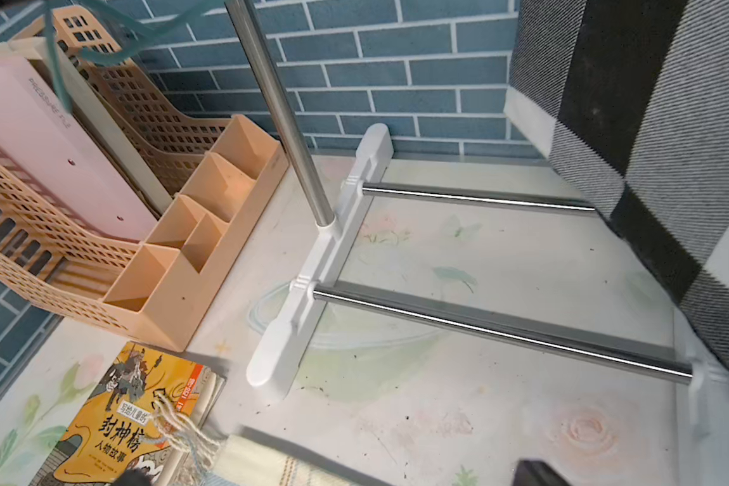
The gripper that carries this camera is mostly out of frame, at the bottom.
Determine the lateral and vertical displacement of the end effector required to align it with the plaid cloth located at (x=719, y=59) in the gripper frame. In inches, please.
Shift 8.0 inches right and 2.6 inches up.
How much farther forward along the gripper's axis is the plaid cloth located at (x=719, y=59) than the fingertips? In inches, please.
Around 7.0 inches forward.
